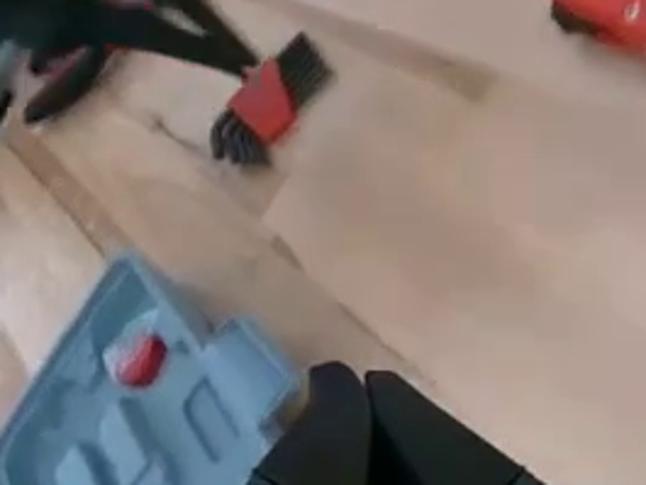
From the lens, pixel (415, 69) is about 11.4 inches away.
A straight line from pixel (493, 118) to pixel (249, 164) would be 4.5 inches long.
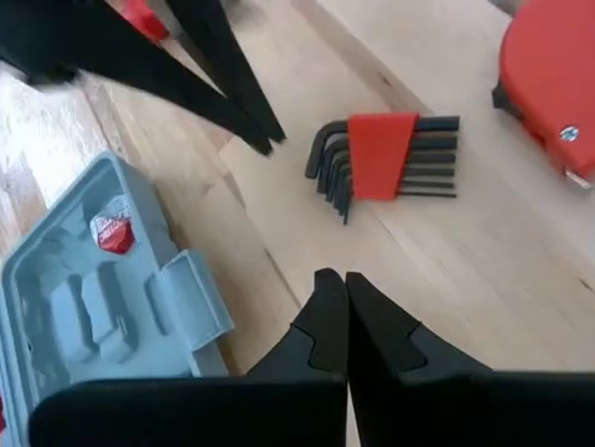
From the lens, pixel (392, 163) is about 6.3 inches away.
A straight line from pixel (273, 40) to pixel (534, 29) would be 4.9 inches long.
